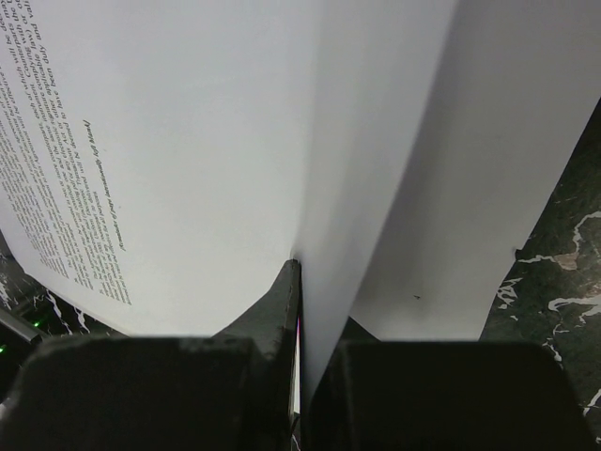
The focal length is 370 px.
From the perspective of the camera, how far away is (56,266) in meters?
0.224

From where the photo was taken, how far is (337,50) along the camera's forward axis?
100mm

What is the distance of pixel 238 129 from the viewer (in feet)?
0.417

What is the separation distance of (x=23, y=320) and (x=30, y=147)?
29.8 cm

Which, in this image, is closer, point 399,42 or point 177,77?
point 399,42

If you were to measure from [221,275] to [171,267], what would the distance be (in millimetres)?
31

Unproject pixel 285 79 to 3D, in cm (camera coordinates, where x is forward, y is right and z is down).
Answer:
(11.1, -0.6, -4.5)

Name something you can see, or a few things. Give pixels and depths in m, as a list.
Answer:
- board (470,207): 0.106 m
- lifted paper (188,141): 0.140 m

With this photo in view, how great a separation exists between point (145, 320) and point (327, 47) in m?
0.185

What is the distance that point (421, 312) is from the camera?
5.21 inches

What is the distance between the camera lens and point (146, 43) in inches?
4.94

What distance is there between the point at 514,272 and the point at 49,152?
0.657 ft

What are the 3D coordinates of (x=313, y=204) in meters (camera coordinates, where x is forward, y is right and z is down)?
(0.127, 0.003, -0.009)

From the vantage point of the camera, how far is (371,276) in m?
0.132

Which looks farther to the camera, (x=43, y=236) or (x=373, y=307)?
(x=43, y=236)

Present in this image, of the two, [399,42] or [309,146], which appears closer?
[399,42]

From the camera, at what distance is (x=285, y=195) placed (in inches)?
5.17

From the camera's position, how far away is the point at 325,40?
0.329 feet
